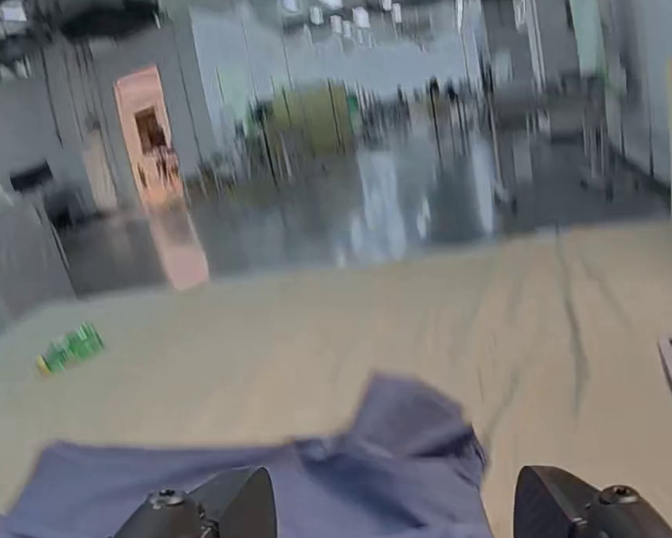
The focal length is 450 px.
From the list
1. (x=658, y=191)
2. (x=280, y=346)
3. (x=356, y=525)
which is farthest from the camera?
(x=658, y=191)

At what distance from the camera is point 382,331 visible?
73.6cm

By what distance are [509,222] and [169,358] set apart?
2349 millimetres

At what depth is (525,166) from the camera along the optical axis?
3484mm

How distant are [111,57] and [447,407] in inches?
325.38

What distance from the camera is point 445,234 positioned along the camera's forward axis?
2.733 meters

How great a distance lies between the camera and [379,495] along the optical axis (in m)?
0.390

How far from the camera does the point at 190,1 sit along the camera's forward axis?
6343 millimetres

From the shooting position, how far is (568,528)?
0.061 m

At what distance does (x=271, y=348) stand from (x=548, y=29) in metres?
5.830

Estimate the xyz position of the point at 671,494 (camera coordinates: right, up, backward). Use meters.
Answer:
(0.304, -0.211, -0.299)

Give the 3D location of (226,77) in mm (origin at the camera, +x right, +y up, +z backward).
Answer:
(-1835, 3075, -6791)

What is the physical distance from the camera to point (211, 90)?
684.2 cm

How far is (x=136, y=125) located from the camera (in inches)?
276.12

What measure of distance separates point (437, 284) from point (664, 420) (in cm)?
51.4

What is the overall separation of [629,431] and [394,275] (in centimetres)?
60.5

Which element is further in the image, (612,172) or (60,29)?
(60,29)

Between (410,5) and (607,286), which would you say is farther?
(410,5)

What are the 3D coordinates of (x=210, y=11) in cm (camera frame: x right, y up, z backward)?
(-214.1, 414.8, -641.9)

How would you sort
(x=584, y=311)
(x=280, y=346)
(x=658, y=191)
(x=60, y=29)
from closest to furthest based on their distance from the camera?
(x=584, y=311)
(x=280, y=346)
(x=658, y=191)
(x=60, y=29)

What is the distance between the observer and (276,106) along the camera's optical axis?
22.510ft

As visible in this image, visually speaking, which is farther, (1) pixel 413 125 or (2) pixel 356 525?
(1) pixel 413 125

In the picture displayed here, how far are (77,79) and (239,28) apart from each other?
9.938 ft
